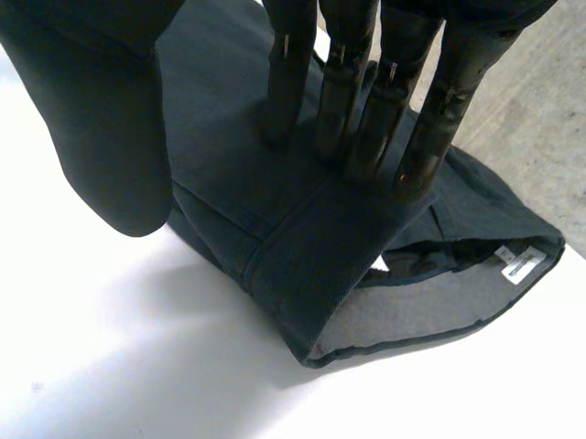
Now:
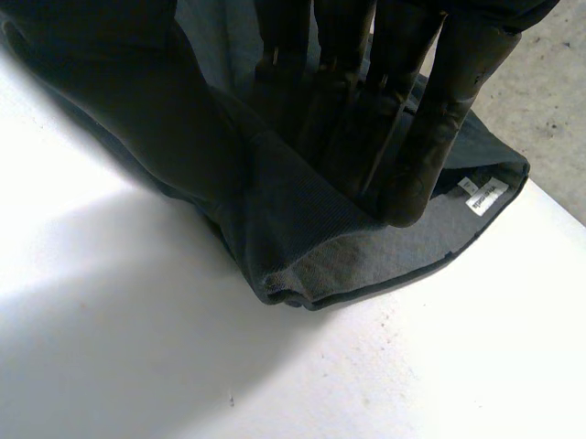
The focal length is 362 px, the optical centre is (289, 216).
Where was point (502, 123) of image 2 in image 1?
[538, 188]
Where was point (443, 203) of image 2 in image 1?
[477, 273]
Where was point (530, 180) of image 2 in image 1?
[570, 248]
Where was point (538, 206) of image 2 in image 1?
[580, 272]
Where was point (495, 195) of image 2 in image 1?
[533, 264]
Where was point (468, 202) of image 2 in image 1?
[504, 271]
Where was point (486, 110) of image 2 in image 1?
[522, 175]
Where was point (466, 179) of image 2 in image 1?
[503, 248]
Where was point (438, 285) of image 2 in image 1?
[476, 350]
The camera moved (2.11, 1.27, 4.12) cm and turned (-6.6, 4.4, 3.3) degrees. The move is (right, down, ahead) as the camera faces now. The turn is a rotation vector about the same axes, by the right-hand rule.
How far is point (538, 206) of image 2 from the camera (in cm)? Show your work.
In image 1: (580, 272)
Lens distortion: small
Without the rotation = (580, 272) rotated by (6.6, -4.4, -3.3) degrees = (536, 213)
Parallax in y = 213 - 206 = 7 px, too small to triangulate
Depth by eye: about 48.0 cm
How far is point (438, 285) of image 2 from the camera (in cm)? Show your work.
In image 1: (476, 350)
Lens distortion: small
Without the rotation = (476, 350) rotated by (6.6, -4.4, -3.3) degrees = (442, 291)
Parallax in y = 291 - 285 = 6 px, too small to triangulate
Depth by eye: about 20.3 cm
